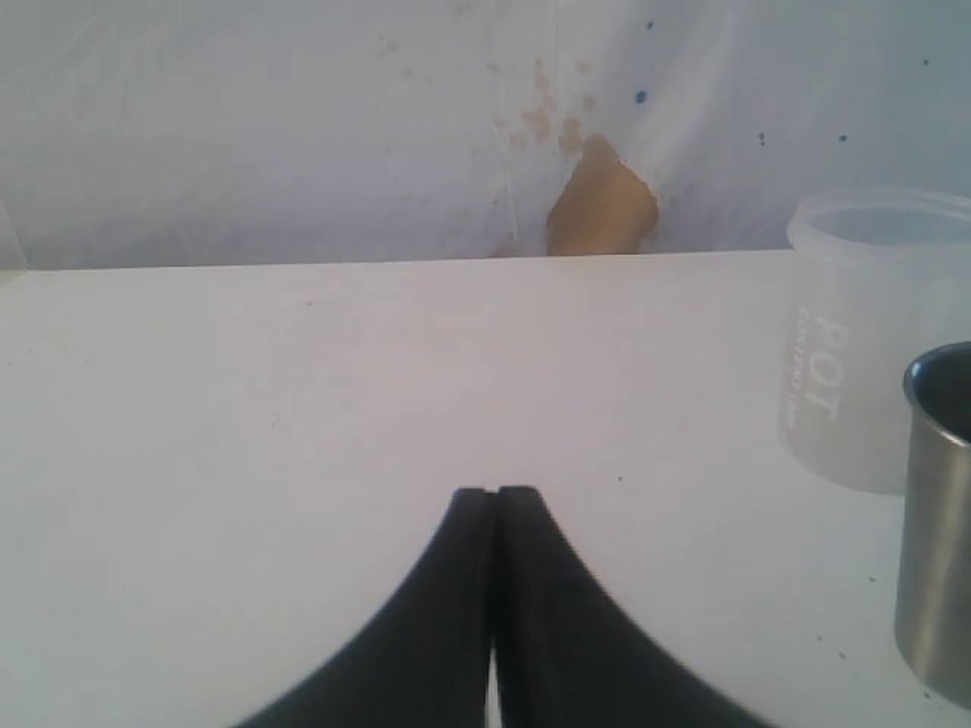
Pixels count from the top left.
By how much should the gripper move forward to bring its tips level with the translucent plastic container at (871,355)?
To be level with the translucent plastic container at (871,355), the gripper must still advance 243 mm.

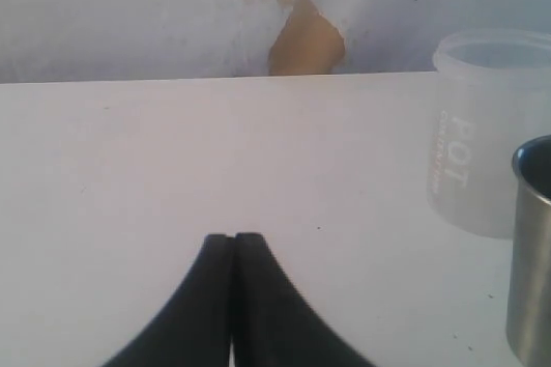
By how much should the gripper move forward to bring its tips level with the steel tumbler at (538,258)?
To be level with the steel tumbler at (538,258), the gripper must still advance 126 mm.

